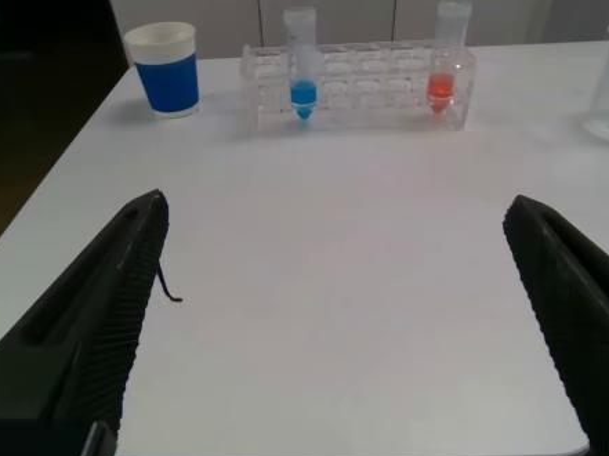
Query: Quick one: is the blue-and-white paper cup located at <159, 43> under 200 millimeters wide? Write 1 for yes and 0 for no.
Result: 1
